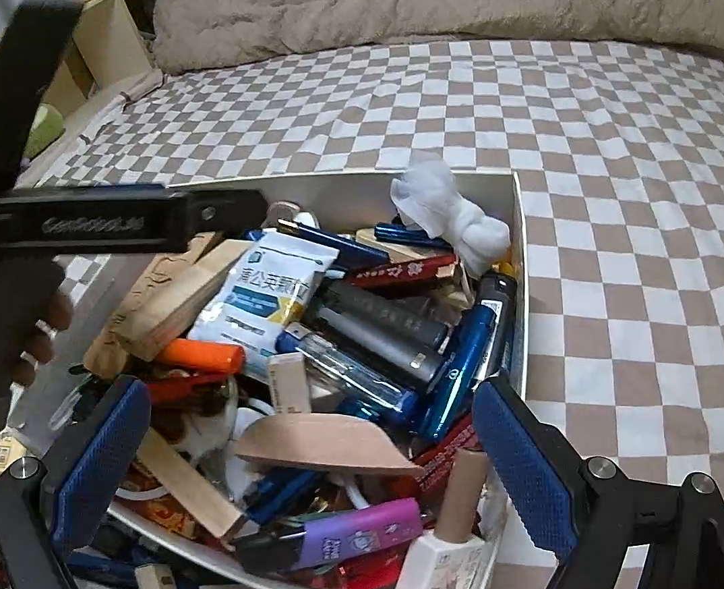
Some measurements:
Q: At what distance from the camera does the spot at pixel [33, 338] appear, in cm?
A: 14.5 cm
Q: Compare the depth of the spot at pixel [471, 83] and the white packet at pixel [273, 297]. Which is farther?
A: the spot at pixel [471, 83]
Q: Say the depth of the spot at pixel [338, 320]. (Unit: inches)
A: 9.1 in
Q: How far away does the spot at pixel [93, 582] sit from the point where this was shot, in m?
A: 0.206 m
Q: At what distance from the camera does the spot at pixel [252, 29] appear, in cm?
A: 75.5 cm
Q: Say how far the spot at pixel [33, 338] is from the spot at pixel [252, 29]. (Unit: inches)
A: 33.9 in
